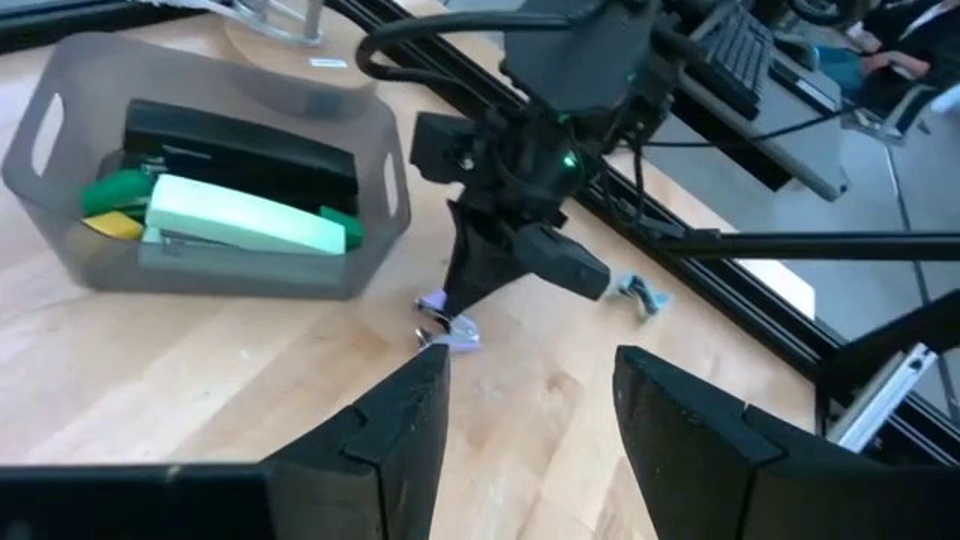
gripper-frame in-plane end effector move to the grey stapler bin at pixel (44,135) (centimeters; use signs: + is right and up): -24.9, +3.7
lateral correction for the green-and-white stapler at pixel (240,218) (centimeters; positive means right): -15.5
